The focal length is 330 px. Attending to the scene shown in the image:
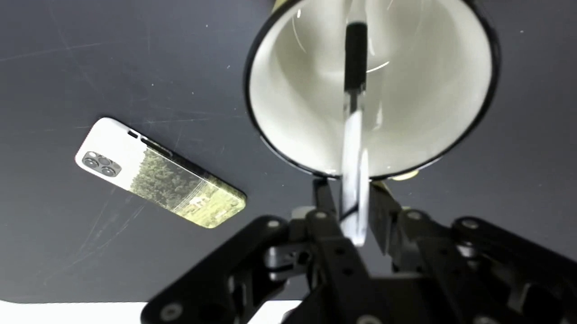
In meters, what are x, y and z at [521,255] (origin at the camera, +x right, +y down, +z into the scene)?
(0.072, 0.029, 0.102)

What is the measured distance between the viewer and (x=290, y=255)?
0.390ft

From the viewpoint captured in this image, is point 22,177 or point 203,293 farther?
point 22,177

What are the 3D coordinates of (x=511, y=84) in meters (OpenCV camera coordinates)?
(0.145, -0.052, 0.217)

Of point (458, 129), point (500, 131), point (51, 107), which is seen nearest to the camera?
point (458, 129)

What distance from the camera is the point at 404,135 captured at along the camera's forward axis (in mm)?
150

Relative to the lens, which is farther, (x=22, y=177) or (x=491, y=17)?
(x=22, y=177)

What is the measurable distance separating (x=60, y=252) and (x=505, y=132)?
0.562 metres

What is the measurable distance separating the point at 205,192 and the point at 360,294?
262 millimetres

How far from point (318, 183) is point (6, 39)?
23.5 centimetres

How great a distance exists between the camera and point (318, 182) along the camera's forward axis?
0.164 m

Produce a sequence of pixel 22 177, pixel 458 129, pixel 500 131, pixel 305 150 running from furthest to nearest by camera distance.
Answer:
1. pixel 22 177
2. pixel 500 131
3. pixel 305 150
4. pixel 458 129

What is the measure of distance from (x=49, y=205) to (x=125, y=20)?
28.2cm

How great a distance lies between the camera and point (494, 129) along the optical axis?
0.806 ft

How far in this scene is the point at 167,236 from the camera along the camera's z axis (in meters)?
0.410

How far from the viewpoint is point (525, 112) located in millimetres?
232

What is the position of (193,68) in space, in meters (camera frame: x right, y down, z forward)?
(-0.067, -0.066, 0.229)

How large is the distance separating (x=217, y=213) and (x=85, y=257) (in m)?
0.270

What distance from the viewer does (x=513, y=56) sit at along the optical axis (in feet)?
0.665

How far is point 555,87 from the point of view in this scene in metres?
0.216

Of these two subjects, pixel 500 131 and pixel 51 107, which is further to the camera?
pixel 51 107

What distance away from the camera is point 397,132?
152mm

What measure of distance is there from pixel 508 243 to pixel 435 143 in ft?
0.168
